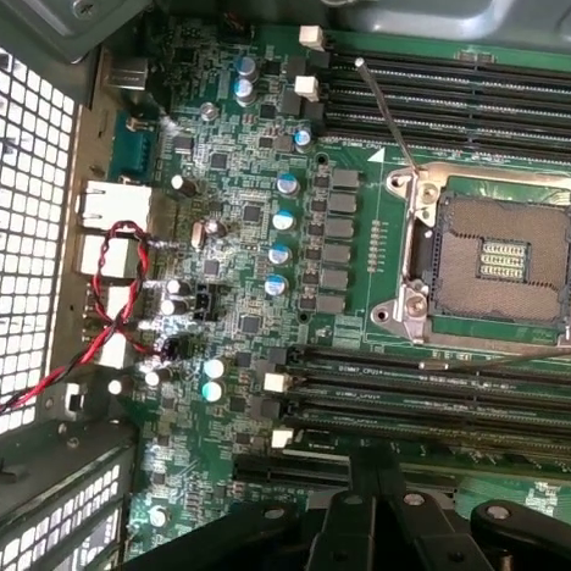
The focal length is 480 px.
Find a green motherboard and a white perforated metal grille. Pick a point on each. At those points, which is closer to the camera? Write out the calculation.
Green motherboard: pixel (240, 229), depth ≈ 20.2 cm
White perforated metal grille: pixel (9, 206), depth ≈ 13.9 cm
Compare the depths: 13.9 < 20.2
Closer: white perforated metal grille
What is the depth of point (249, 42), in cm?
20.5
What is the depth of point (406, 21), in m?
0.201
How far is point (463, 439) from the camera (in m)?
0.198
